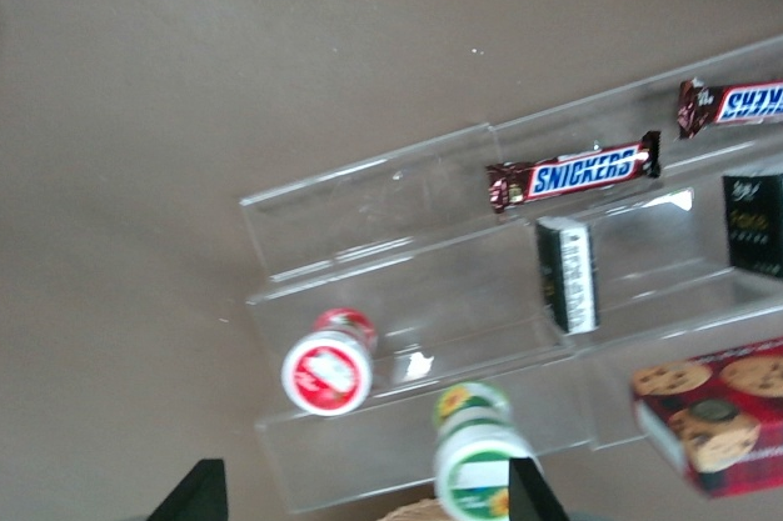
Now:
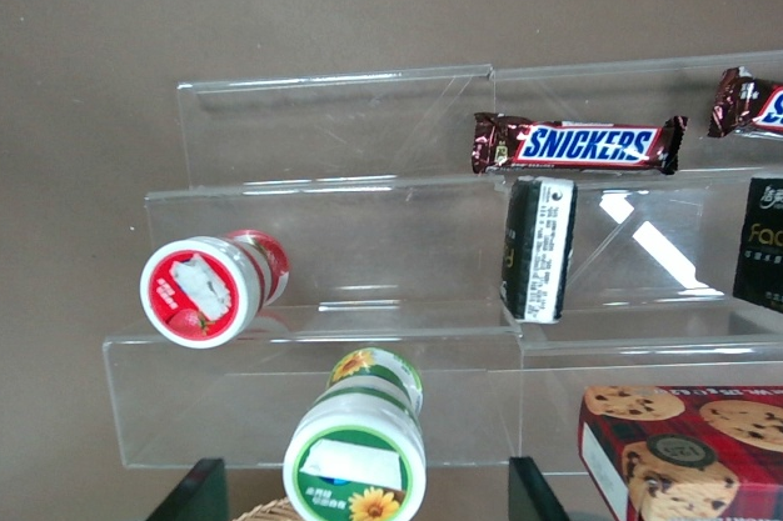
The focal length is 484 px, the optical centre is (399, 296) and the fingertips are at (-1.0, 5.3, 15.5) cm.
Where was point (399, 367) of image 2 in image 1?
[488, 393]
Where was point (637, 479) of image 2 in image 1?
[685, 439]
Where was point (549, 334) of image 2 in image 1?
[593, 338]
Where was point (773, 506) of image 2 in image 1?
out of view
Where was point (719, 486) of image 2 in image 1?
[745, 431]
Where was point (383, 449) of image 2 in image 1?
[501, 460]
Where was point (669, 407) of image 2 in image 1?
[697, 377]
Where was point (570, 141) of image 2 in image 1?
[570, 172]
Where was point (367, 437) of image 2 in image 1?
[490, 455]
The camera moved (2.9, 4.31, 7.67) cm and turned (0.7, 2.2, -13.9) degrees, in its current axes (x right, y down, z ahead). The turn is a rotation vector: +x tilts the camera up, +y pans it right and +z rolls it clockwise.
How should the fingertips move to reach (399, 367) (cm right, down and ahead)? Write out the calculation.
Same point in image 1: (488, 393)
Lens distortion: small
Corrected for the turn = (488, 393) rotated by (-0.7, -2.2, 13.9) degrees = (443, 415)
Shift in y = 415 - 367 = 48 px
Pixels from centre = 415 - 296 = 119 px
Depth = (focal length * move down - pixels from centre * move ahead) / shift = (484 * 4.31 - 119 * 7.67) / 48 = (2086.04 - 912.73) / 48 = 1173.31 / 48 = 24.4 cm
Right of the camera = (x - centre x) * depth / focal length = (399 - 399) * 24.4 / 484 = 0.0 cm
Down from the camera = (y - centre y) * depth / focal length = (367 - 296) * 24.4 / 484 = 3.6 cm
From the fingertips = (right, down, depth) - fingertips = (0.0, 3.6, 24.4) - (-1.0, 5.3, 15.5) = (1.0, -1.7, 8.9) cm
Would closing now pinch that exact spot? no
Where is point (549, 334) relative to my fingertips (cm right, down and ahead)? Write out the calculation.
Same point in image 1: (593, 338)
Lens distortion: small
Corrected for the turn = (593, 338) rotated by (-0.7, -2.2, 13.9) degrees = (556, 386)
Shift in y = 386 - 334 = 52 px
Pixels from centre = 386 - 296 = 90 px
Depth = (focal length * move down - pixels from centre * move ahead) / shift = (484 * 4.31 - 90 * 7.67) / 52 = (2086.04 - 690.3) / 52 = 1395.74 / 52 = 26.8 cm
Right of the camera = (x - centre x) * depth / focal length = (549 - 399) * 26.8 / 484 = 8.3 cm
Down from the camera = (y - centre y) * depth / focal length = (334 - 296) * 26.8 / 484 = 2.1 cm
From the fingertips = (right, down, depth) - fingertips = (8.3, 2.1, 26.8) - (-1.0, 5.3, 15.5) = (9.3, -3.2, 11.3) cm
Would closing now pinch that exact spot? no
